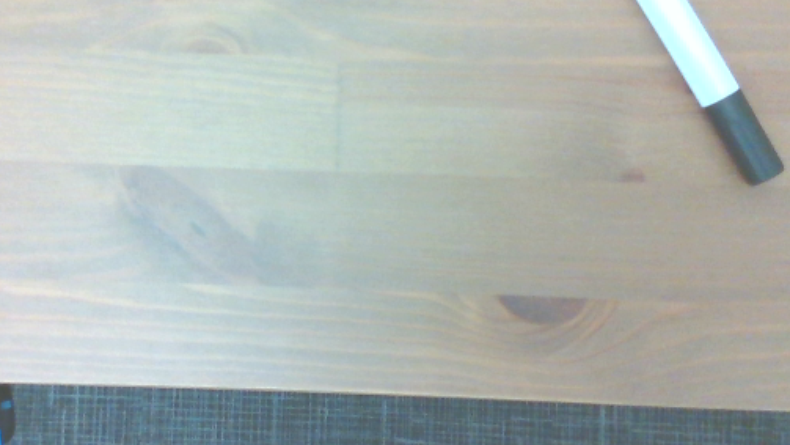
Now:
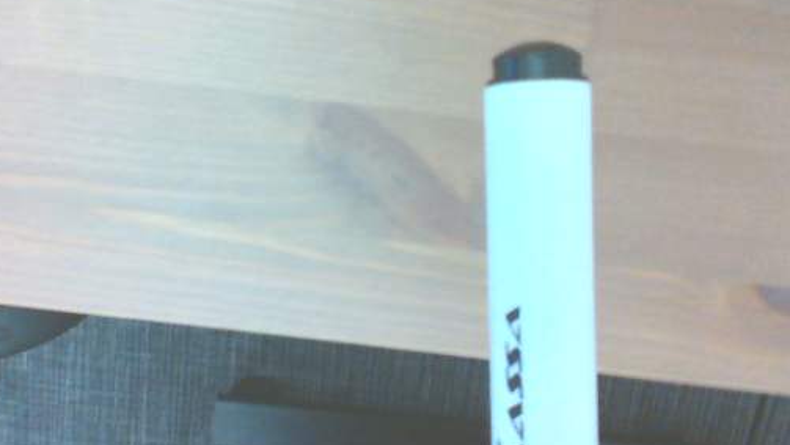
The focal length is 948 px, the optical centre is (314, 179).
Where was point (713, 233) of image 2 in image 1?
[464, 254]
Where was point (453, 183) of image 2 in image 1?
[243, 226]
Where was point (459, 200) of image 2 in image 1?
[250, 241]
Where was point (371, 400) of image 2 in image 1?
out of view
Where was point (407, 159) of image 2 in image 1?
[203, 208]
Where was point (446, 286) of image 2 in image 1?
[246, 322]
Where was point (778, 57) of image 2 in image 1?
[486, 102]
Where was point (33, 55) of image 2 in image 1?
out of view
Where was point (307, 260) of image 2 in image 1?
[123, 306]
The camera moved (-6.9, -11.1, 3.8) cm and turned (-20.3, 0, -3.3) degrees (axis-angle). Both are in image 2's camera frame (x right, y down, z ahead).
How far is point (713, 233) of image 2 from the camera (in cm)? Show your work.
Same point in image 1: (464, 254)
Lens distortion: small
Without the rotation = (464, 254) rotated by (20.3, 0, 3.3) degrees = (474, -80)
Disparity in y = -80 − 233 = -313 px
Pixels from centre = -80 − 179 = -259 px
Depth = (focal length × move down − pixels from centre × move ahead) / disparity = (948 × (-11.1) − (-259) × 3.8) / (-313) = (-10522.8 − (-984.2)) / (-313) = -9538.6 / (-313) = 30.5 cm
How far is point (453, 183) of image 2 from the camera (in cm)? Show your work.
Same point in image 1: (243, 226)
Lens distortion: small
Without the rotation = (243, 226) rotated by (20.3, 0, 3.3) degrees = (247, -124)
Disparity in y = -124 − 183 = -307 px
Pixels from centre = -124 − 179 = -303 px
Depth = (focal length × move down − pixels from centre × move ahead) / disparity = (948 × (-11.1) − (-303) × 3.8) / (-307) = (-10522.8 − (-1151.4)) / (-307) = -9371.4 / (-307) = 30.5 cm
